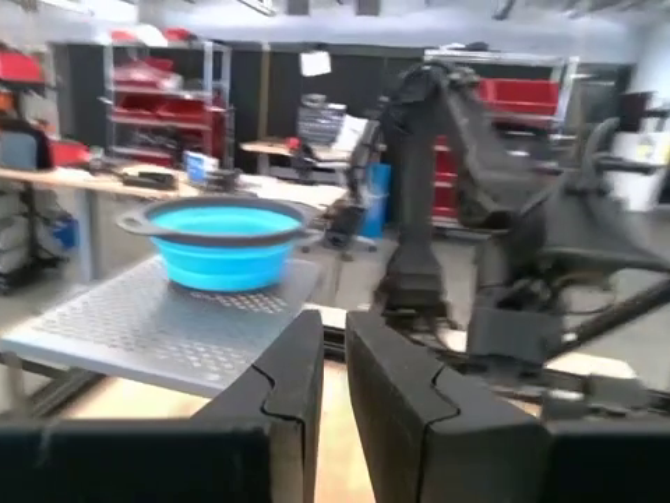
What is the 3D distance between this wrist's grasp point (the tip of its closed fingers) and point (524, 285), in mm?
319

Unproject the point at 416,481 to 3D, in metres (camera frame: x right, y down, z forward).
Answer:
(0.011, 0.032, 0.064)

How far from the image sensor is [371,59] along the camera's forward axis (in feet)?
13.729

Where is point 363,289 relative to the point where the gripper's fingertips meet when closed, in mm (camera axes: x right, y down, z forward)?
(180, 236, 2935)

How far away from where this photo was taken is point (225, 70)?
439.2cm

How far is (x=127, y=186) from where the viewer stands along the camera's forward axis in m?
2.037

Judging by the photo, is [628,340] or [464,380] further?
[628,340]

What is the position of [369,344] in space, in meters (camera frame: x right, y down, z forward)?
(0.006, 0.017, 0.086)

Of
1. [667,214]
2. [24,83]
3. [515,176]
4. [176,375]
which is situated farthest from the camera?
[667,214]

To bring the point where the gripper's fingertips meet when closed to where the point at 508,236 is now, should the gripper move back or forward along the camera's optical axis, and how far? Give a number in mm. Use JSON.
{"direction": "forward", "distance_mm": 288}

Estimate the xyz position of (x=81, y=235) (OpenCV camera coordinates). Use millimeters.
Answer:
(-1548, -98, 2617)

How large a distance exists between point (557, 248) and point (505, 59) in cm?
417.8

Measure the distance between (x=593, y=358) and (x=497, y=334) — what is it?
1.611 ft

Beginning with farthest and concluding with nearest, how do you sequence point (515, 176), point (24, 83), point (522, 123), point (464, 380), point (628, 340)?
point (522, 123) > point (628, 340) > point (24, 83) > point (515, 176) > point (464, 380)

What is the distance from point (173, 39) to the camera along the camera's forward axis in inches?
174.62

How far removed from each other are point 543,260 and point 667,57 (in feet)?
16.277

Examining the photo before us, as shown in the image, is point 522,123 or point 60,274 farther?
point 522,123

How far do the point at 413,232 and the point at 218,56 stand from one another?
437.5cm

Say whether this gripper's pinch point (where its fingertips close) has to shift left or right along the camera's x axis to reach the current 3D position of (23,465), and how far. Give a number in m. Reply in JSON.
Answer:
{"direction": "left", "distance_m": 0.023}

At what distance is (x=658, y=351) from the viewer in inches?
106.29

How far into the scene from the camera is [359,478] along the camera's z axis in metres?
0.467

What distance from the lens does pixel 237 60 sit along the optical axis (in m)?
4.370

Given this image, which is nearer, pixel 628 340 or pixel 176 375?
pixel 176 375

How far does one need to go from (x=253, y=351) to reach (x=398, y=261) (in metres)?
0.297

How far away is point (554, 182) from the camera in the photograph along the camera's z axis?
1.216 feet

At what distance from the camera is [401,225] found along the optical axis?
2.087ft

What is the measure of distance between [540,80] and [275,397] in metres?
4.339
